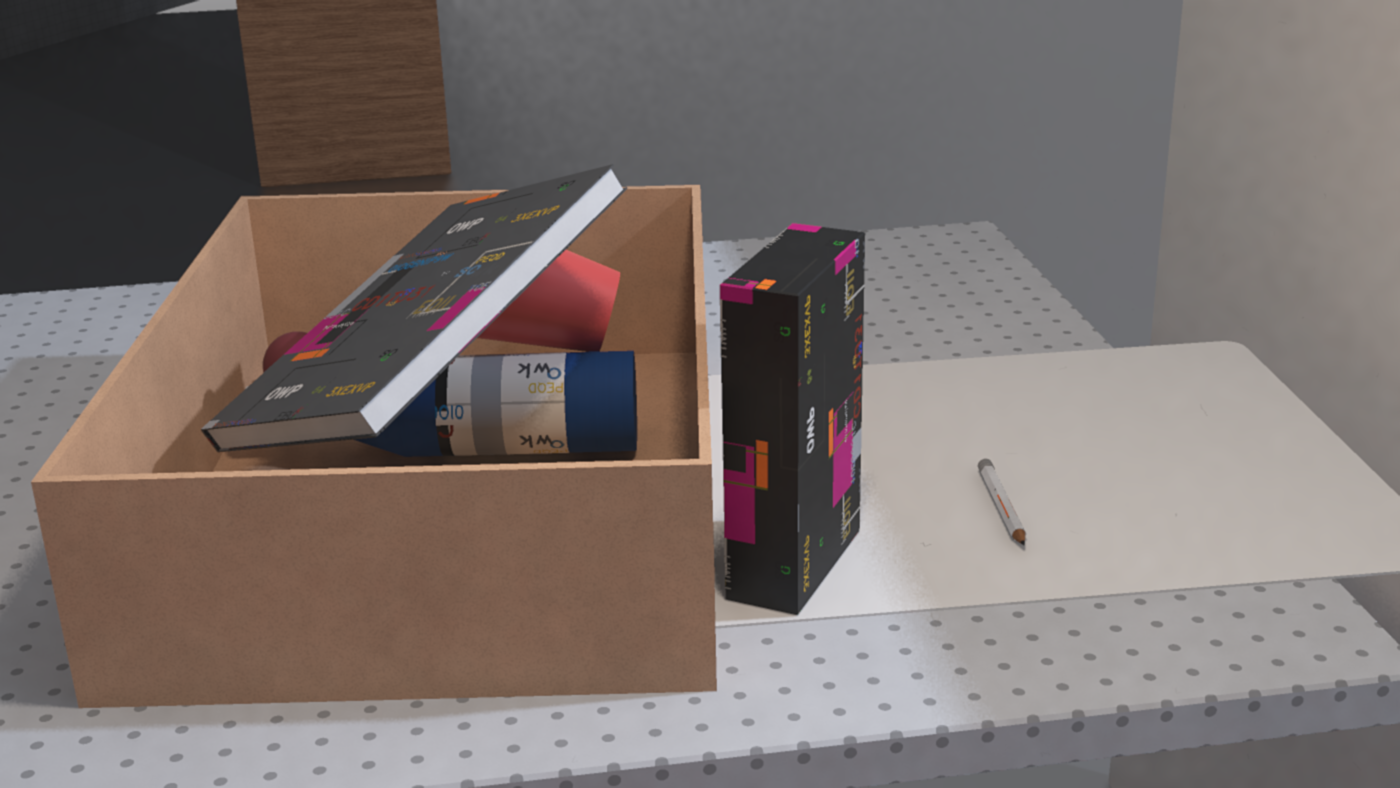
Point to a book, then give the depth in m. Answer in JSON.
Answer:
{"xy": [413, 316], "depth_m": 0.874}

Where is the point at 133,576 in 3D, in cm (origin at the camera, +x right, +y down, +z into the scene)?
(-25.6, 8.3, 77.2)

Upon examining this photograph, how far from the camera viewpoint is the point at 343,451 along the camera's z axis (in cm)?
103.4

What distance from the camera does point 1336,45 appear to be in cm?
113.2

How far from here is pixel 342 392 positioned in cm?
82.9

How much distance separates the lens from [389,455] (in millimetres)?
1028

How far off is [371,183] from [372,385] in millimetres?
2774

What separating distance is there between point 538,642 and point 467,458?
0.830 feet

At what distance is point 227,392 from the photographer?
41.35 inches

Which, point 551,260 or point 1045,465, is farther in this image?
point 1045,465

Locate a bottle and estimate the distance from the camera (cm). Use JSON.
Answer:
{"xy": [521, 407], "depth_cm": 98.9}

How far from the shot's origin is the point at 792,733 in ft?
2.528

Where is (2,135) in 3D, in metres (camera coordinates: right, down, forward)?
(-1.595, -0.591, 3.899)

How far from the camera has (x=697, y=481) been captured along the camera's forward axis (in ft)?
2.477

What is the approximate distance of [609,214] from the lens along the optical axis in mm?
1117

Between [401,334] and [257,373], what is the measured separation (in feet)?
0.985

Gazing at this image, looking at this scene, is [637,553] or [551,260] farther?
[551,260]

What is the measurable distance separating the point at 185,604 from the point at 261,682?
0.171ft

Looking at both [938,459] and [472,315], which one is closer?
[472,315]
